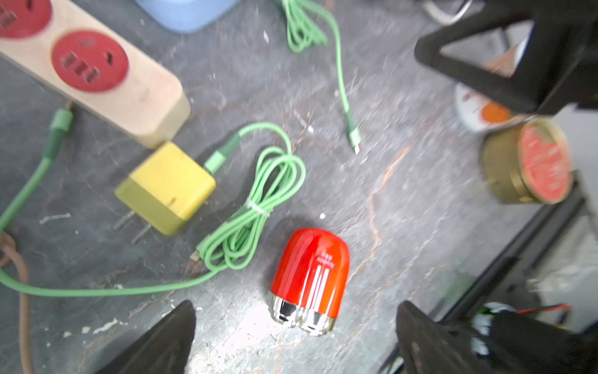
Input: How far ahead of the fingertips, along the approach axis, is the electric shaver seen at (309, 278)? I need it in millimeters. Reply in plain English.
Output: The electric shaver seen at (309, 278) lies ahead of the gripper tips, along the gripper axis, by 46 mm.
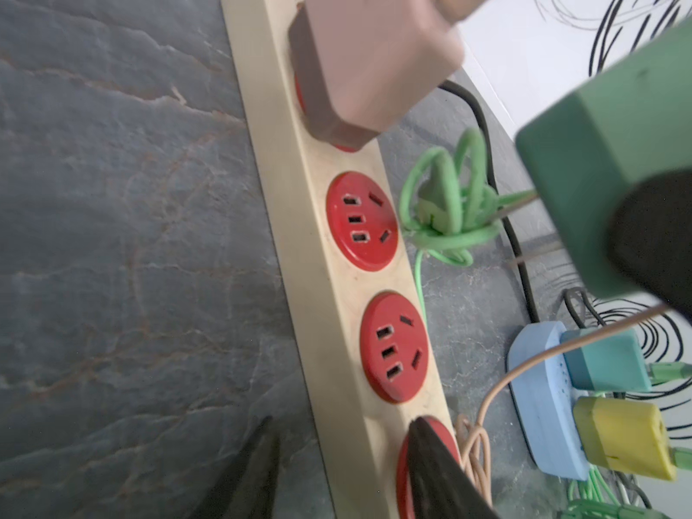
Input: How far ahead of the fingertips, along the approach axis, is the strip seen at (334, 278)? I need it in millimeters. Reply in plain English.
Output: The strip seen at (334, 278) lies ahead of the gripper tips, along the gripper axis, by 21 mm.
